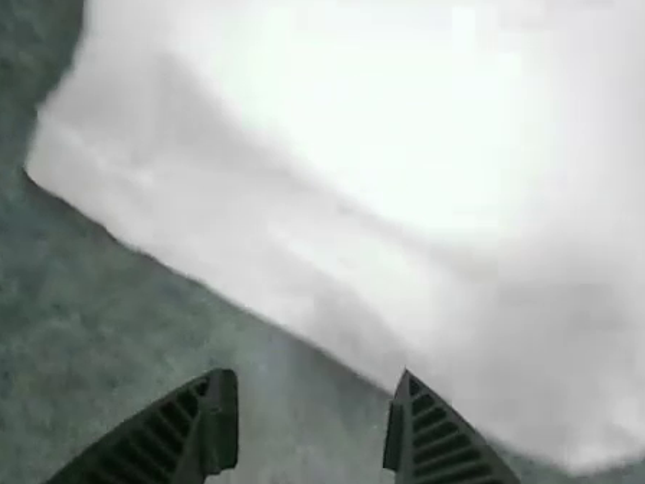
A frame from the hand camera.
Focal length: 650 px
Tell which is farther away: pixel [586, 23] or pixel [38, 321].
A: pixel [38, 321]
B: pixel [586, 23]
A
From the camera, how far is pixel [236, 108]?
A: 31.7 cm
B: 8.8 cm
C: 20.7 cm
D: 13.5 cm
D
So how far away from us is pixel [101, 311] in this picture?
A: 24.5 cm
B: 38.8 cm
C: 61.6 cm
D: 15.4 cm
D
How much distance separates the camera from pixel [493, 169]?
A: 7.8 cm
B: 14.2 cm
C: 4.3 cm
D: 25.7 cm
B
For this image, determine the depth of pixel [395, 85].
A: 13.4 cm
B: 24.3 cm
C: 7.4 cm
A
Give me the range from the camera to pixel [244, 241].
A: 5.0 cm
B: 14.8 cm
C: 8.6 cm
B
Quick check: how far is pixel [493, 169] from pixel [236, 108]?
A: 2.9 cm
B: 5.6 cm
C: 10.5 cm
B
